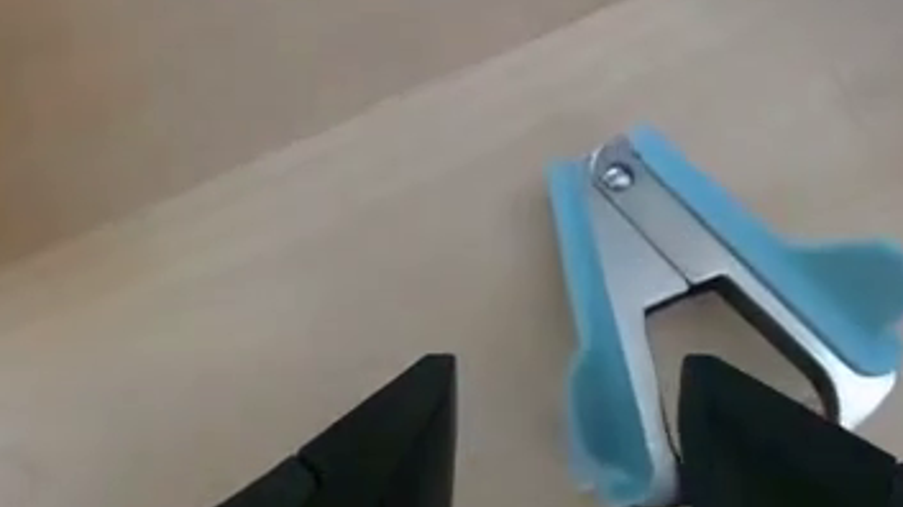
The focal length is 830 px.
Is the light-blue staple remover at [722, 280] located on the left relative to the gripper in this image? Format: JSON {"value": false}
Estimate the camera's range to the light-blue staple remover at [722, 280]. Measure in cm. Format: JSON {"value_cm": 12.3}
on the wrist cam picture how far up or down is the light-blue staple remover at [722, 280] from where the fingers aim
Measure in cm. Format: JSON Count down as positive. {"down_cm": -0.9}
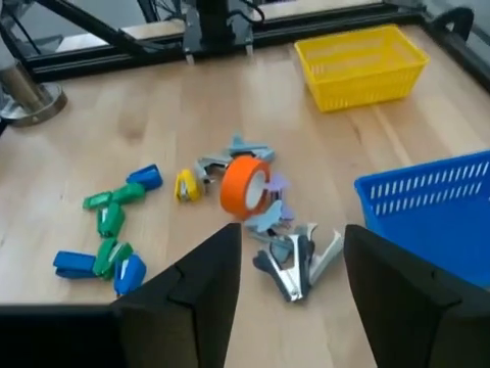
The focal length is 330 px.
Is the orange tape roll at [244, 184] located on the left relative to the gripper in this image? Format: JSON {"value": true}
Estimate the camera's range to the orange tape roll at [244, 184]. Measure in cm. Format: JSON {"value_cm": 31.4}
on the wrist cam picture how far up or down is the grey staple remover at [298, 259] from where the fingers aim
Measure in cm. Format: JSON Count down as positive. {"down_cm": 10.6}
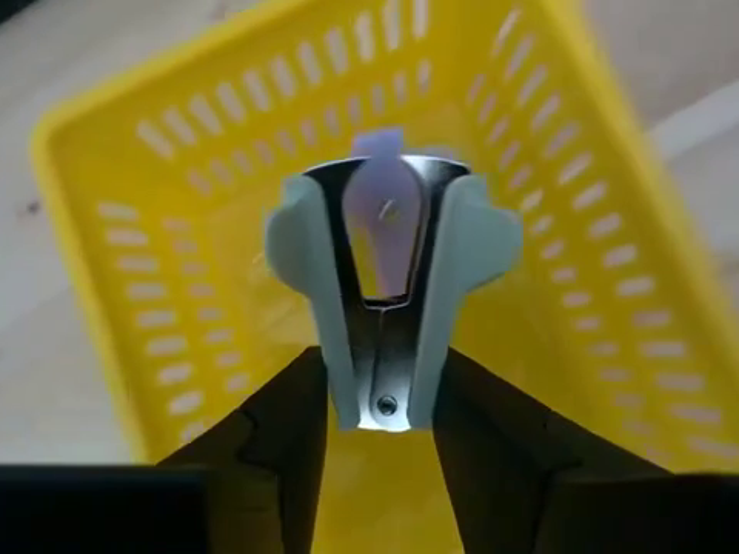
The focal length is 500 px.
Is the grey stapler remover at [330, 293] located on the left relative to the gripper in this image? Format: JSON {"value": true}
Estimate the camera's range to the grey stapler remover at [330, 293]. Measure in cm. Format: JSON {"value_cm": 9.1}
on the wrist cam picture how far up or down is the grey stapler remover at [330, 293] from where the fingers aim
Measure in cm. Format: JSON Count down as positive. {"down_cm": -2.2}
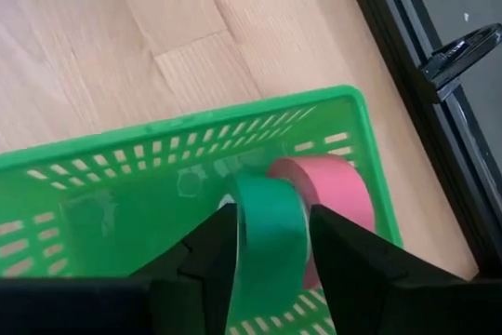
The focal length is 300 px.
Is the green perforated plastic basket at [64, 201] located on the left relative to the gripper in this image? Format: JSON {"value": true}
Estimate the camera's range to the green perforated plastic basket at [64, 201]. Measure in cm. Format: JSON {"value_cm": 14.0}
